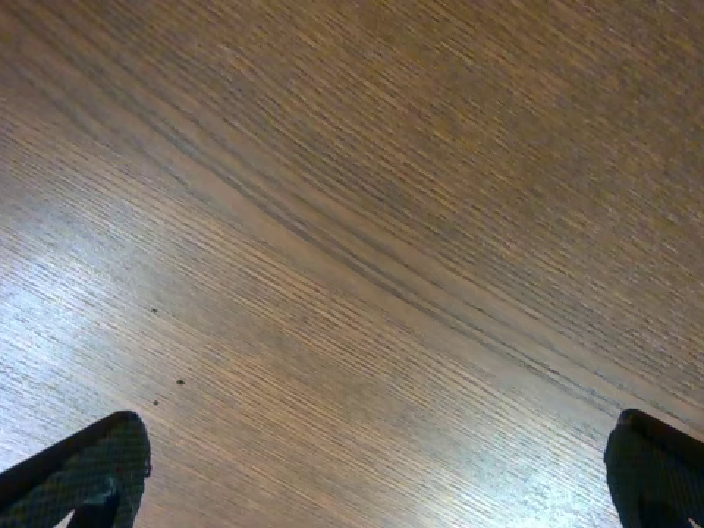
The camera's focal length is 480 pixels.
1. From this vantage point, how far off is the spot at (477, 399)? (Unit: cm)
18.8
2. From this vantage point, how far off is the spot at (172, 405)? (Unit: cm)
21.2
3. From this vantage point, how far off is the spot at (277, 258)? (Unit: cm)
18.5
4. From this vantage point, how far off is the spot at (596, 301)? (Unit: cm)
16.9
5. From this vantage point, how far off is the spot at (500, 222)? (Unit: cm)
16.7
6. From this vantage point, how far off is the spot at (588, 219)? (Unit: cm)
16.2
